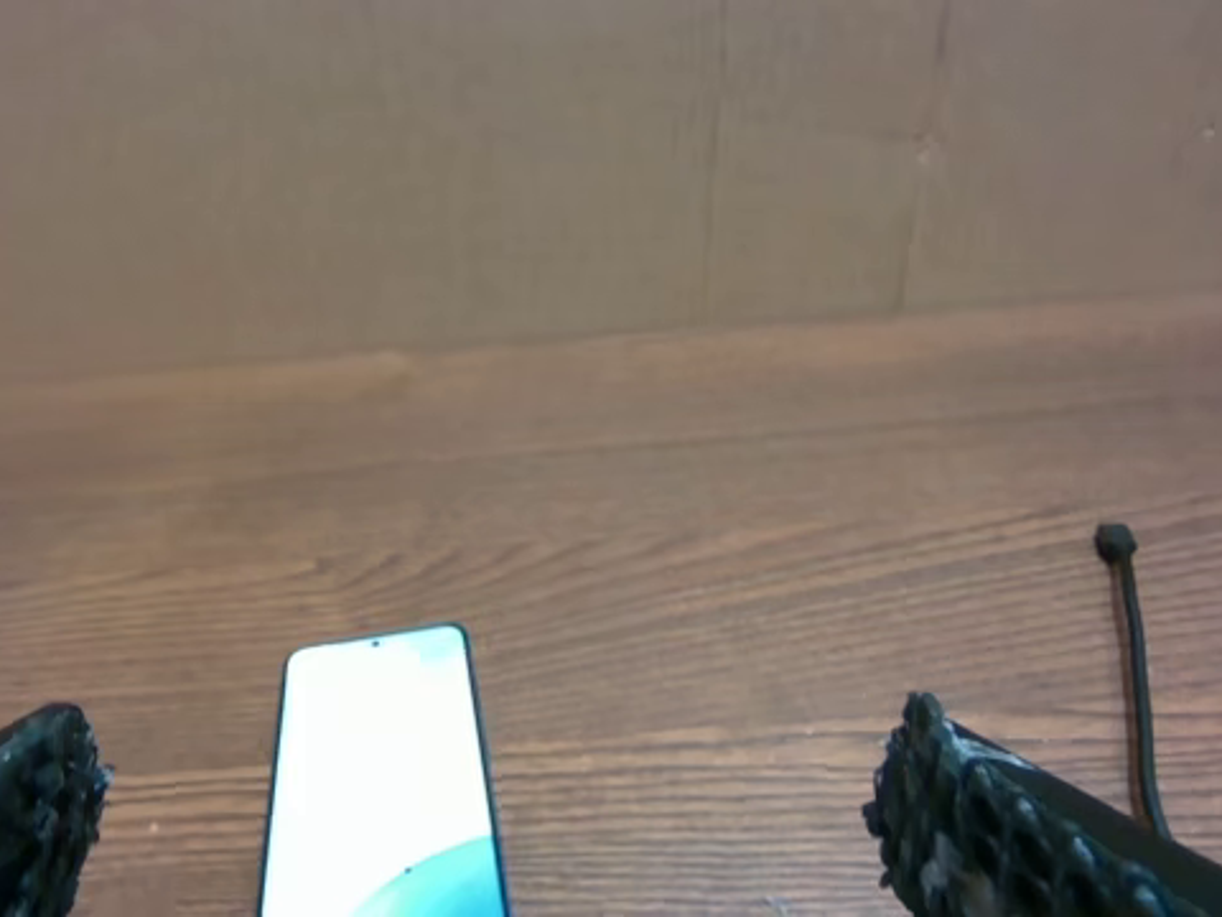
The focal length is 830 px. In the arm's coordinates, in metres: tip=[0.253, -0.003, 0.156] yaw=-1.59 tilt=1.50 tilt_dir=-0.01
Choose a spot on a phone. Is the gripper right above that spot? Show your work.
Phone: pixel (383, 765)
Going straight down, the gripper lands: below the image
Error right in the image ≈ -0.049 m
Error up in the image ≈ 0.128 m
Image right, in the arm's axes = (cos(yaw), sin(yaw)) = (cos(-1.59), sin(-1.59)) = (-0.019, -1.000)
Image up, in the arm's axes = (-sin(yaw), cos(yaw)) = (1.000, -0.019)
Move = error right · image right + error up · image up = -0.049 · (-0.019, -1.000) + 0.128 · (1.000, -0.019) = (0.129, 0.047) m
New position = tip + move = (0.253, -0.003) + (0.129, 0.047) = (0.382, 0.044) m
Distance to move = √(0.129² + 0.047²) = 0.137 m
Lined up (within 0.02 m)? 0.137 ≥ 0.02, so no
